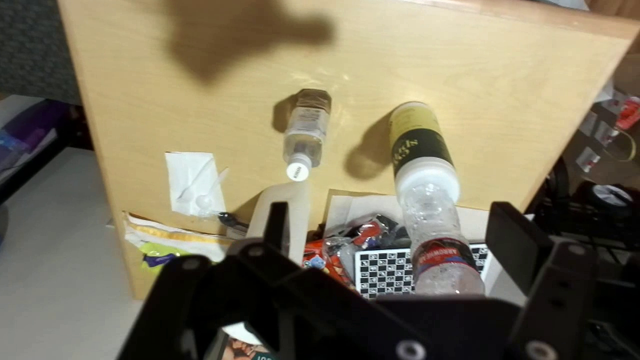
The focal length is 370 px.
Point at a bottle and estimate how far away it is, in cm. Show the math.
Pixel: (305, 134)
Opposite edges: (285, 131), (325, 138)
Span in pixels = sqrt((325 - 285)^2 + (138 - 131)^2) = 41 px
Actual span ≈ 5.6 cm
Depth = focal length * actual span / span in pixels = 370 * 5.6 / 41 = 50.5 cm
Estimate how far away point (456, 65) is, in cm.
59.2
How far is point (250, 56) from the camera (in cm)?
61.1
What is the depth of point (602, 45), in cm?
55.8
